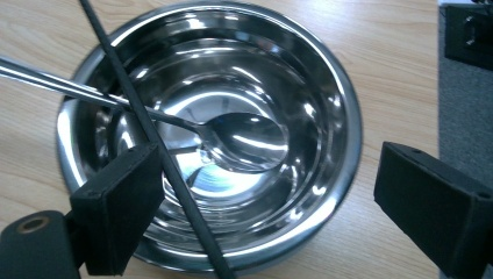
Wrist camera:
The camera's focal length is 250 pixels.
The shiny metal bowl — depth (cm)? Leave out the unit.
15.7
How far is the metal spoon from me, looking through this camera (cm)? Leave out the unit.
14.2
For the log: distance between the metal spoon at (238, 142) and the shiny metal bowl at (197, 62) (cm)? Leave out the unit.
5.8
